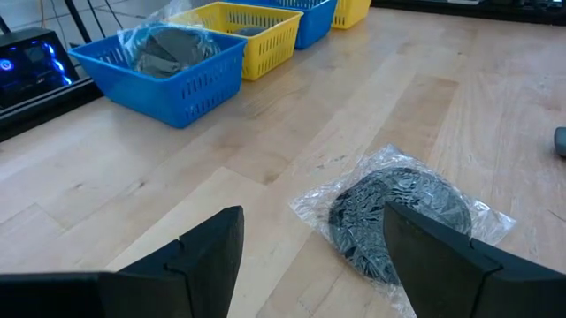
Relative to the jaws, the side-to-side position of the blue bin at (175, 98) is 4.2 inches left.
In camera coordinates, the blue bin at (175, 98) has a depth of 9.7 inches.
